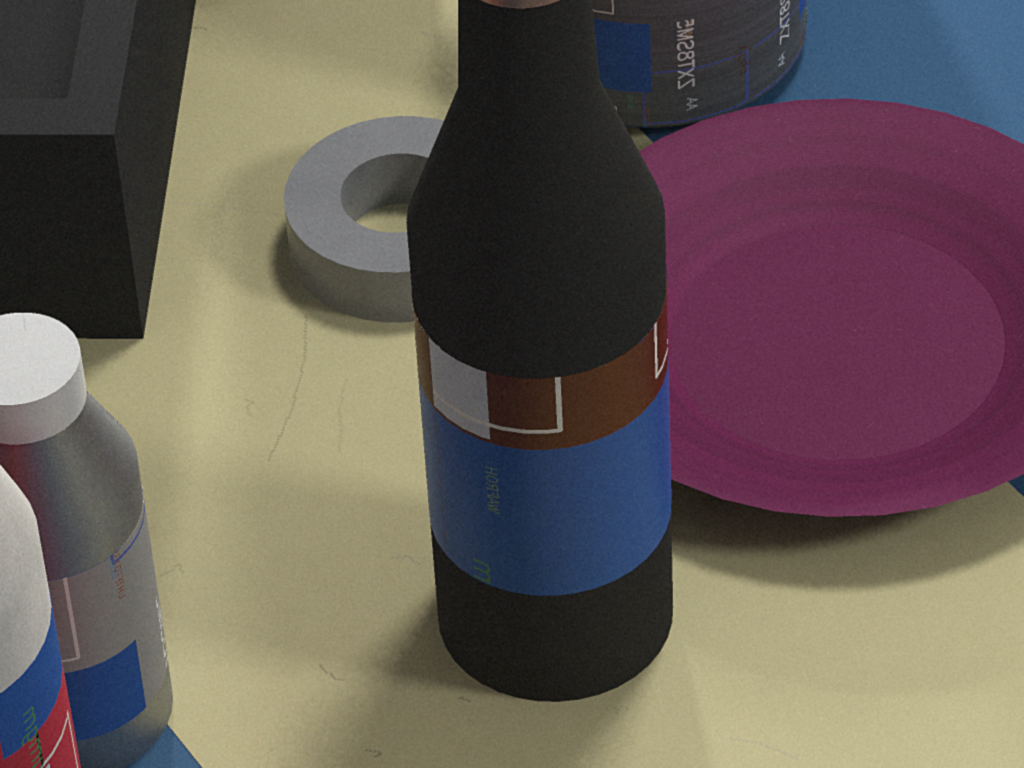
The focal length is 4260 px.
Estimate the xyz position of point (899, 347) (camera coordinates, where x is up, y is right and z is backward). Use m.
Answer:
(0.010, 0.104, -1.141)

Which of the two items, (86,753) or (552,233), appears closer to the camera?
(552,233)

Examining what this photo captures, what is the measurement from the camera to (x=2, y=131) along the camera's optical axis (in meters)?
1.11

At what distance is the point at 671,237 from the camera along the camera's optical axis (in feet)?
3.82

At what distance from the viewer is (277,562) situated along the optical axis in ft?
3.61

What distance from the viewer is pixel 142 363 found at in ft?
3.79

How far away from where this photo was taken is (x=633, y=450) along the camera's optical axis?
1.01 m

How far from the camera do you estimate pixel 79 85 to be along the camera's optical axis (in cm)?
112.1

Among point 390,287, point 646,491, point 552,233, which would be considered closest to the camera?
point 552,233

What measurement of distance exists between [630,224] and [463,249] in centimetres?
3.8

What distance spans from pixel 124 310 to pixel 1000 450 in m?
0.24

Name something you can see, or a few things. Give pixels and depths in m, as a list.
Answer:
- plate (843, 306): 1.152 m

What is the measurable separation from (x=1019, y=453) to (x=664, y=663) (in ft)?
0.35

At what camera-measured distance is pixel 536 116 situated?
943 mm

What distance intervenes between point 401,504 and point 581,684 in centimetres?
8.3

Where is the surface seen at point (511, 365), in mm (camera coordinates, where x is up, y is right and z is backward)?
(4, 0, -980)

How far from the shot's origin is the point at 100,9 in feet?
3.75

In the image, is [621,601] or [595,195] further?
[621,601]
